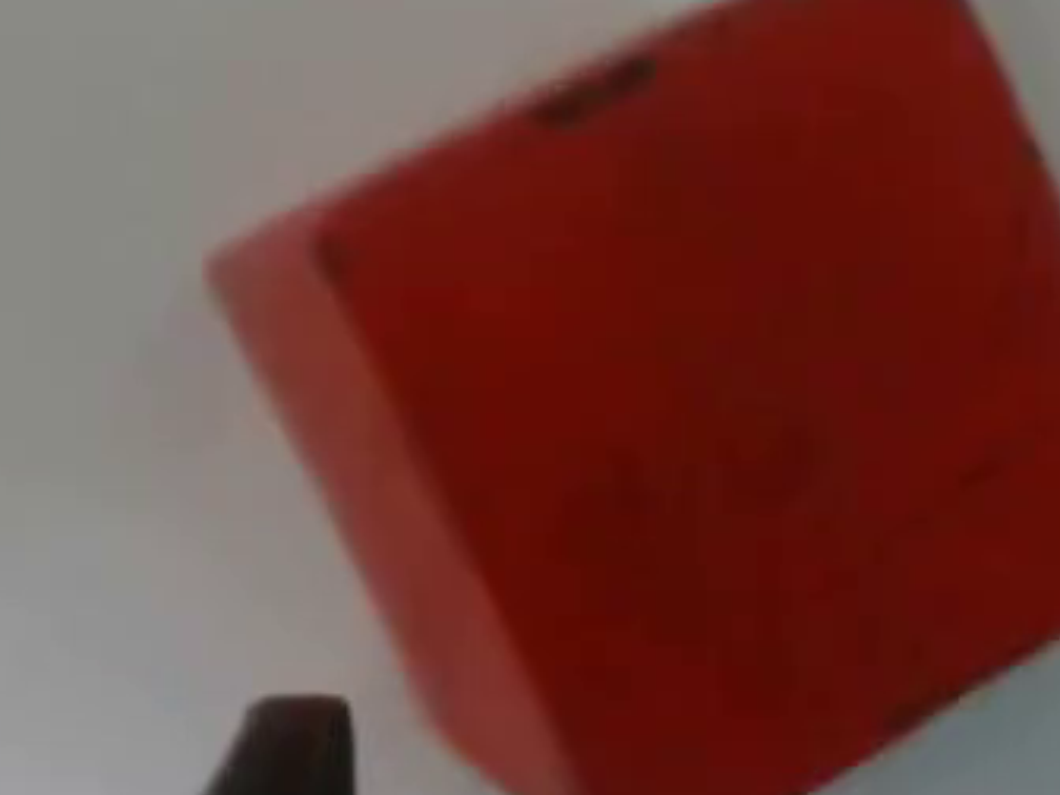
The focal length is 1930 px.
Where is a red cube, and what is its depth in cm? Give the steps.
Position in the image: (708, 395)
Edges: (561, 84), (892, 737)
Size in pixels = sqrt((892 - 561)^2 + (737 - 84)^2) = 732 px
Actual size: about 5.0 cm
Distance = focal length * actual size / size in pixels = 1930 * 5.0 / 732 = 13.2 cm
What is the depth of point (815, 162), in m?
0.133
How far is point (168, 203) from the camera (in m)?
0.169
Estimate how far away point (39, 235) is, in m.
0.166
